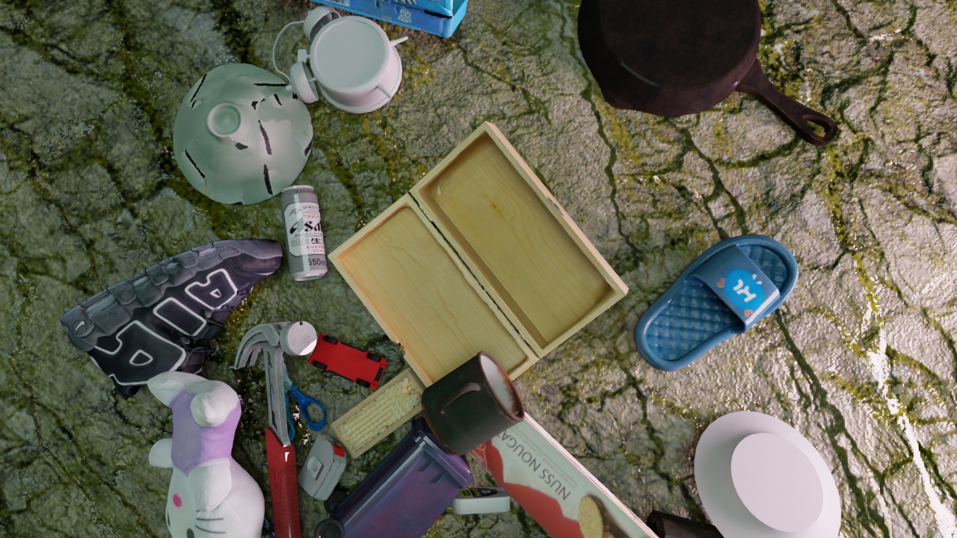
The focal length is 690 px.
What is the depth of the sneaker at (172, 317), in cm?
77.0
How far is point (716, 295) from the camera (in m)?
0.766
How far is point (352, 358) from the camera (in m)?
0.786
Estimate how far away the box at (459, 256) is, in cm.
79.0
